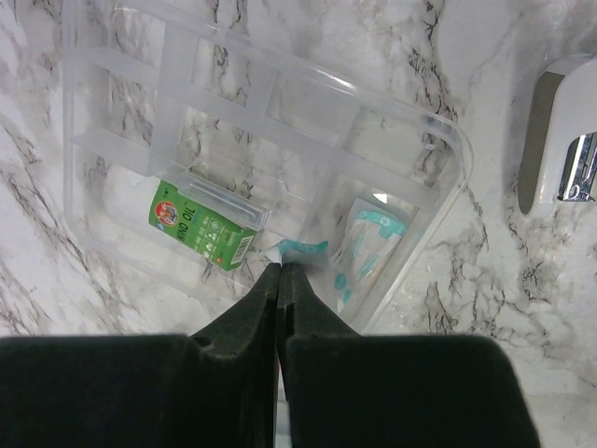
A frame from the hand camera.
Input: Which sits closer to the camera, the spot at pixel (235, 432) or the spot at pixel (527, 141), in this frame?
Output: the spot at pixel (235, 432)
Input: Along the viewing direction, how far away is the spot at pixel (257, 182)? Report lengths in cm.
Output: 21.3 centimetres
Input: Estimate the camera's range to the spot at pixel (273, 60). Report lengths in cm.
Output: 18.0 centimetres
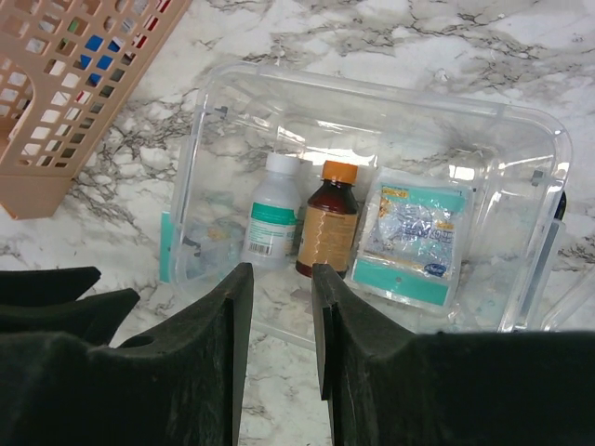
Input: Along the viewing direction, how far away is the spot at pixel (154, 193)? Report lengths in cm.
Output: 39.6 centimetres
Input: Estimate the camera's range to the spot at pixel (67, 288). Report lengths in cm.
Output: 31.4 centimetres
